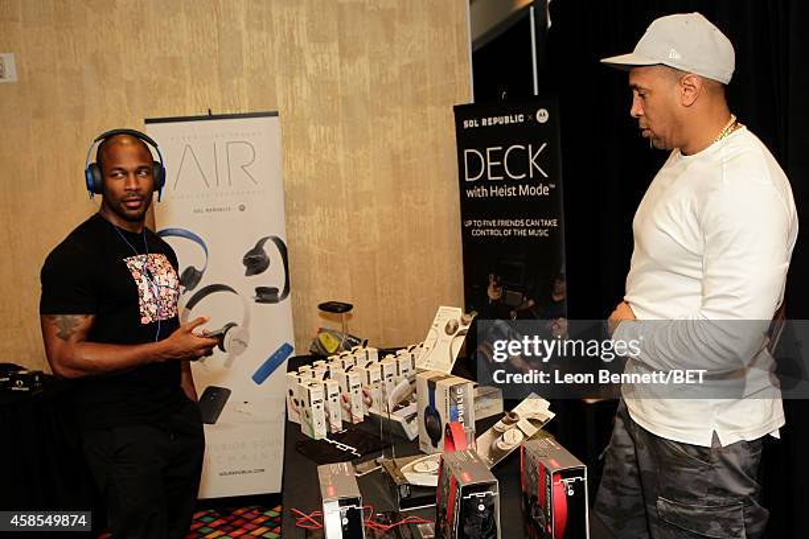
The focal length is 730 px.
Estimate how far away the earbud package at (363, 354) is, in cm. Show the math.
Opposite edges: (351, 354), (378, 354)
Real size: about 9.8 cm
Apparent size = 378 - 351 = 27 px
Distance from the camera = focal length * real size / apparent size = 730 * 9.8 / 27 = 265.0 cm
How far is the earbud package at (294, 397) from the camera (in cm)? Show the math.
Opposite edges: (293, 371), (293, 422)
Real size: about 17.2 cm
Apparent size = 422 - 371 = 51 px
Distance from the camera = focal length * real size / apparent size = 730 * 17.2 / 51 = 246.2 cm
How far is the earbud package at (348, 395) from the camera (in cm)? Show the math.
Opposite edges: (346, 370), (357, 423)
Real size: about 18.1 cm
Apparent size = sqrt((357 - 346)^2 + (423 - 370)^2) = 54 px
Distance from the camera = focal length * real size / apparent size = 730 * 18.1 / 54 = 244.7 cm
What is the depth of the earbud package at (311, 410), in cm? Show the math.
Opposite edges: (310, 381), (315, 439)
Real size: about 18.3 cm
Apparent size = sqrt((315 - 310)^2 + (439 - 381)^2) = 58 px
Distance from the camera = focal length * real size / apparent size = 730 * 18.3 / 58 = 230.3 cm
